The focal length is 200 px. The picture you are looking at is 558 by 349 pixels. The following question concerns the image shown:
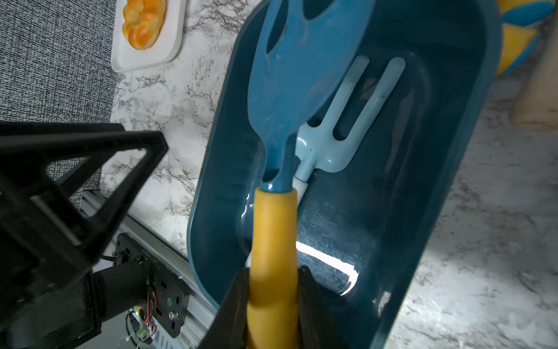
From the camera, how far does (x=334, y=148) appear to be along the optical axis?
0.564ft

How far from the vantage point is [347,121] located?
176mm

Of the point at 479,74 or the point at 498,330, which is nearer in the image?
the point at 479,74

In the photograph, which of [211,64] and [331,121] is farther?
[211,64]

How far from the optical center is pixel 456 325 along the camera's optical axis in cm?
14.0

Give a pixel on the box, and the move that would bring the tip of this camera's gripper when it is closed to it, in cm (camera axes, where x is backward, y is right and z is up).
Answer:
(447,151), offset (-0.4, 8.8, 5.9)

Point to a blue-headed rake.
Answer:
[301, 76]

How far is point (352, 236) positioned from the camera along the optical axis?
171mm

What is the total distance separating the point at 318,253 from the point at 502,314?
12.3 cm

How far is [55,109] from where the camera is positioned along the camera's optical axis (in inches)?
16.68

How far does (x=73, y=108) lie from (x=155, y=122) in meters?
0.270

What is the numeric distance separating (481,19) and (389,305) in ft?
0.458

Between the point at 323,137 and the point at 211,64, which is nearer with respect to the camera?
the point at 323,137

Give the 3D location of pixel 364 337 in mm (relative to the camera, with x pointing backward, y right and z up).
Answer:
(-120, 57, -96)

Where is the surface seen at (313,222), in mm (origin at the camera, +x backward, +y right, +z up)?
(-188, 40, -47)

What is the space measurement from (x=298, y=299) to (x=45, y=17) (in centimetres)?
65.5

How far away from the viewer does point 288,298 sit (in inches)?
2.59

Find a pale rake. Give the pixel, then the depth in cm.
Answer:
(334, 153), 17.2 cm

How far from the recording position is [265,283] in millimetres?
66

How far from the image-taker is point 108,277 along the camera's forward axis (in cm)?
27.9
